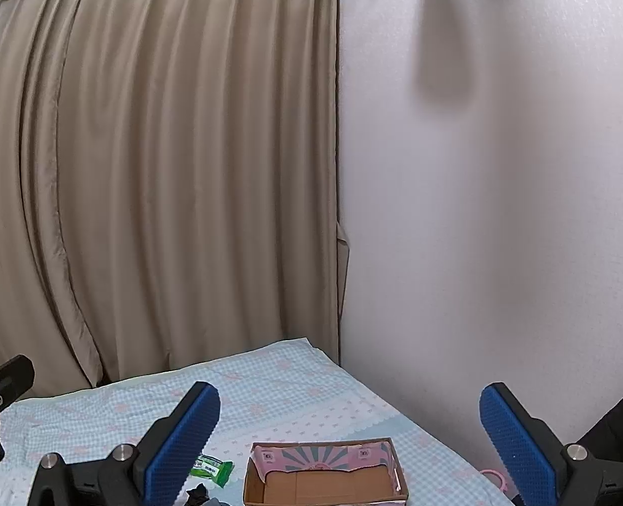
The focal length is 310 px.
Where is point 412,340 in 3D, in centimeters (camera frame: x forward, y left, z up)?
(84.1, -29.5, -25.4)

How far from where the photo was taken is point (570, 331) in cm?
42.1

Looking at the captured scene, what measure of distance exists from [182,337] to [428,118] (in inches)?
41.81

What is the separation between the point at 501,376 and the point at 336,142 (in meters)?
0.94

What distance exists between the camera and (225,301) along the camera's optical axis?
3.516ft

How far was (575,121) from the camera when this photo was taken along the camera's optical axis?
0.38 metres

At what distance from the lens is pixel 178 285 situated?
39.34 inches

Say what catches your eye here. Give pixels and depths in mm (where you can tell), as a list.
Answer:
- pink ring (493,479)
- box (325,487): 505 mm

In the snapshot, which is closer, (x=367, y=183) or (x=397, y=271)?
(x=397, y=271)

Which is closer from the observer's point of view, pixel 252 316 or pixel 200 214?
pixel 200 214

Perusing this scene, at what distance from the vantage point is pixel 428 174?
74.2 centimetres

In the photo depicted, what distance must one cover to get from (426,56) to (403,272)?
635 millimetres

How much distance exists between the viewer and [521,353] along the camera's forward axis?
0.53m

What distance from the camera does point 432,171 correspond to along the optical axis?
0.73 metres

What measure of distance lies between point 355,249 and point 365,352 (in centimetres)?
37.5

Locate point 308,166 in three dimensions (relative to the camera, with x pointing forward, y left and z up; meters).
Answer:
(1.091, 0.015, 0.316)

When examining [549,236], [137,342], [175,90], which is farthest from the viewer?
[137,342]

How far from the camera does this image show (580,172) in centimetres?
38.7
